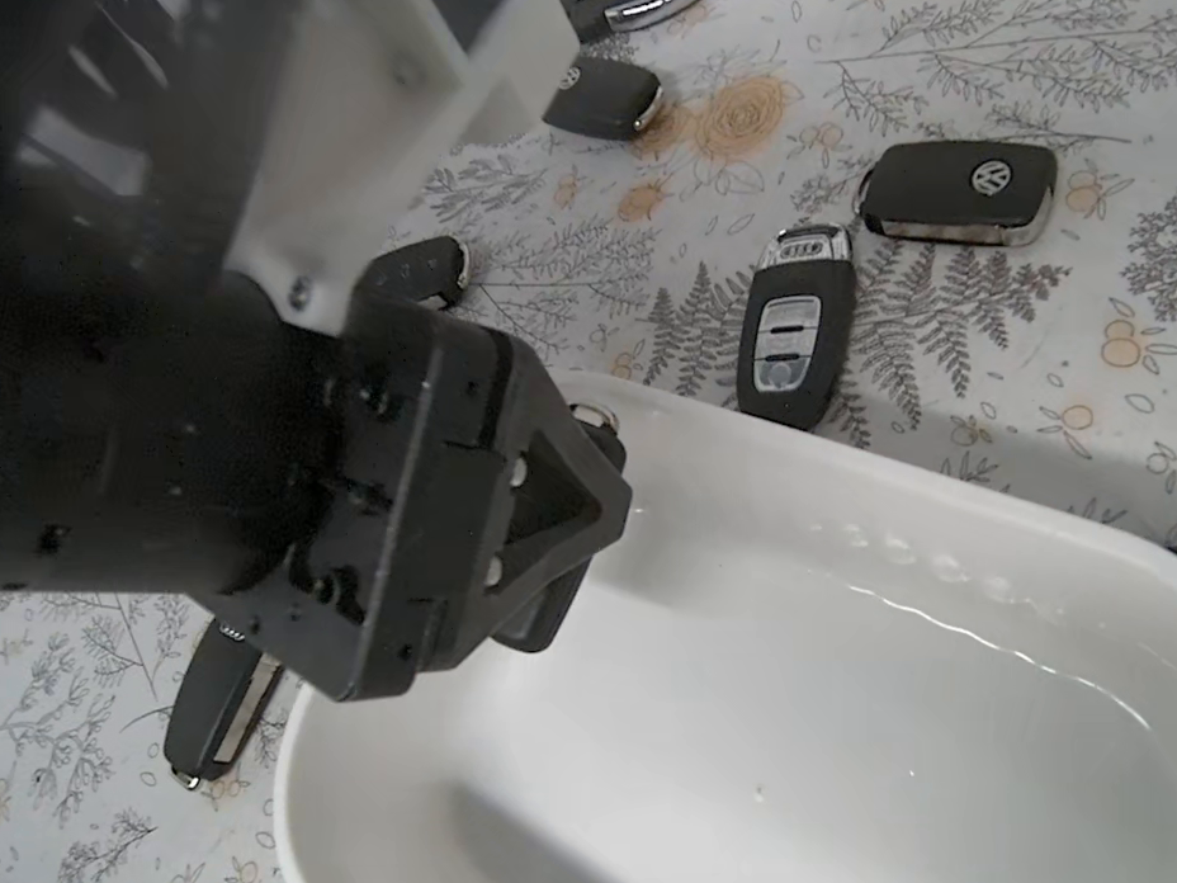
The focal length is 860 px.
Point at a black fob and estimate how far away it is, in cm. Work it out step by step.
Position in the image: (944, 193)
Edge pixels: (864, 185), (1051, 196)
Size in pixels = √((1051 - 864)² + (196 - 185)²) = 187 px
Actual size ≈ 6.6 cm
Depth = focal length · actual size / size in pixels = 860 · 6.6 / 187 = 30.4 cm
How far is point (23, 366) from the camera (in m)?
0.116
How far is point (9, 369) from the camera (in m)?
0.114
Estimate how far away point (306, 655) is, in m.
0.156
